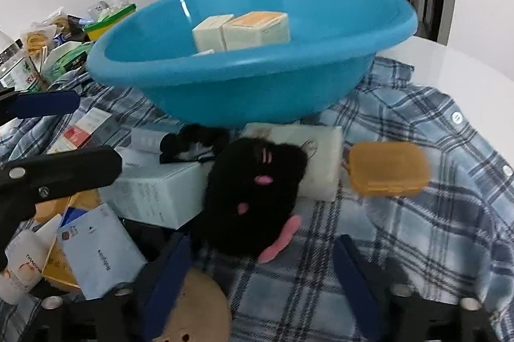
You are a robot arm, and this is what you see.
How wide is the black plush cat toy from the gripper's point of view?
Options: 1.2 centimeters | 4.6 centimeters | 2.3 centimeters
4.6 centimeters
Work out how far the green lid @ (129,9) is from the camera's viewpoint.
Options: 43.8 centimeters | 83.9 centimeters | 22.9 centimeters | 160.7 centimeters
43.8 centimeters
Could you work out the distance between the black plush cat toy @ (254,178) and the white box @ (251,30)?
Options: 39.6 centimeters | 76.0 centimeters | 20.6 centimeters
20.6 centimeters
